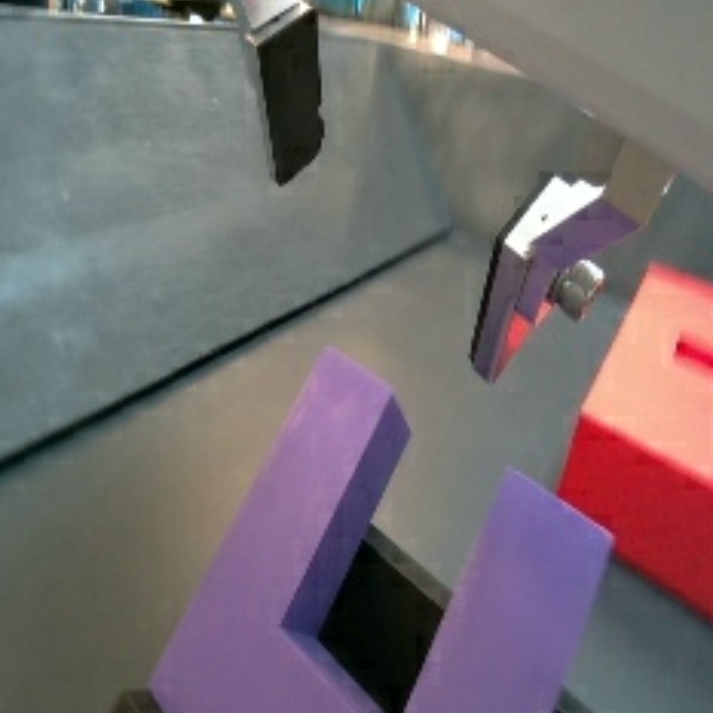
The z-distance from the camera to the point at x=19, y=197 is twenty-eight centimetres.
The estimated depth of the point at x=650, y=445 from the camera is twenty-three centimetres.
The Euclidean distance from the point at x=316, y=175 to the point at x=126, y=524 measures thirty centimetres.
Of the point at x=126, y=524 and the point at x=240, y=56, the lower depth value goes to the point at x=126, y=524.
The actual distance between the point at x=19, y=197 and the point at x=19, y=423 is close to ten centimetres.
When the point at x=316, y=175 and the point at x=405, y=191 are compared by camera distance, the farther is the point at x=405, y=191.
